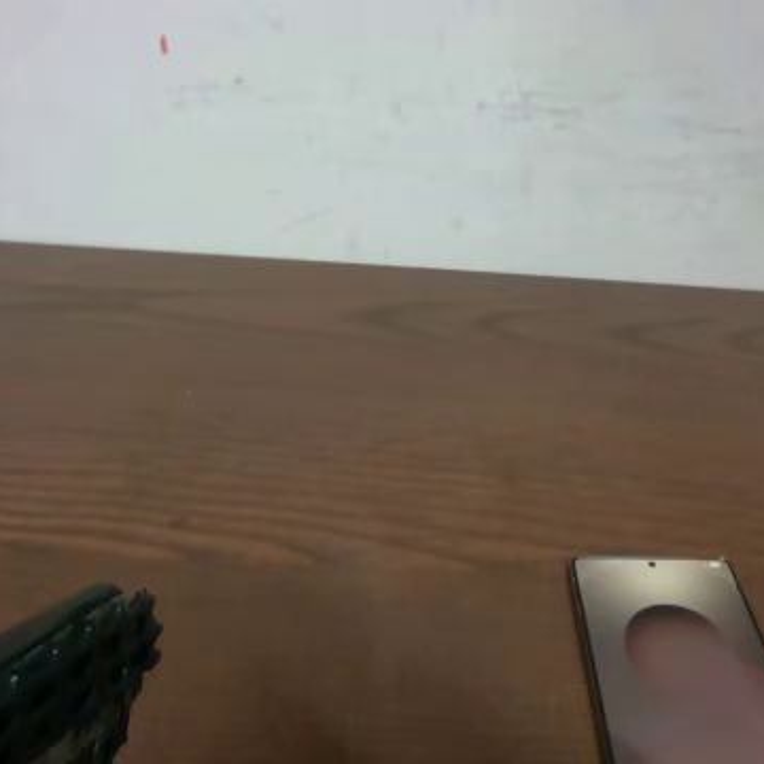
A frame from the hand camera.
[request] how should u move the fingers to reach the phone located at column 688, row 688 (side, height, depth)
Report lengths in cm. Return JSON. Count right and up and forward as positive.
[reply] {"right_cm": 8.6, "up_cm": -15.8, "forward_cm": 12.2}
